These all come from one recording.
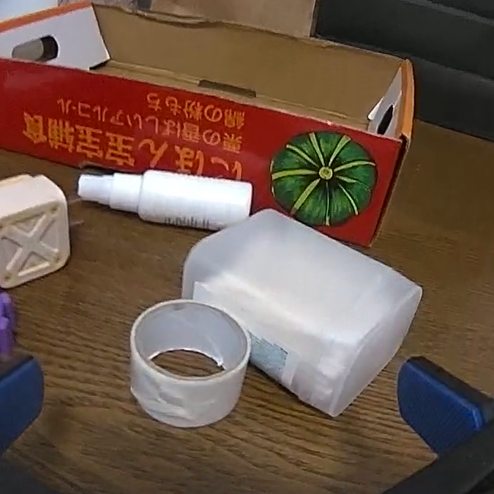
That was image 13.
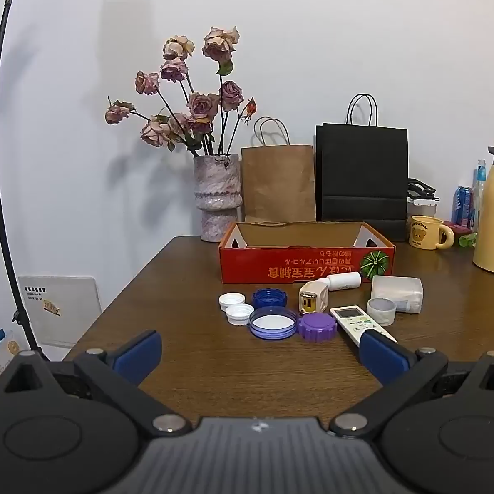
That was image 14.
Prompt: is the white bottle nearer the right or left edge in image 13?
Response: left

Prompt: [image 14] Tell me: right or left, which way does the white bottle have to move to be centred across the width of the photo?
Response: left

